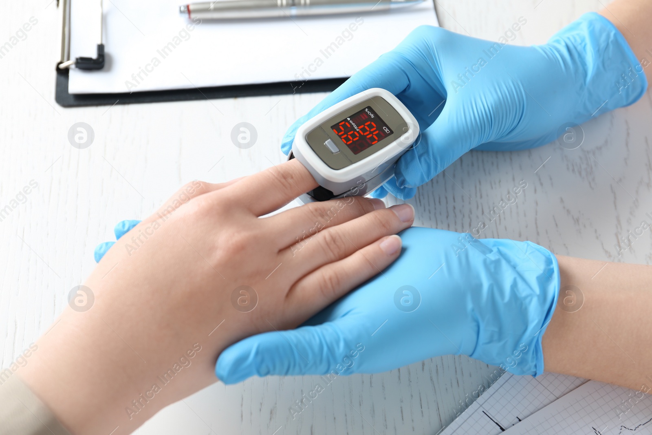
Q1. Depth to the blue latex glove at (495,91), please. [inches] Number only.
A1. 12.2

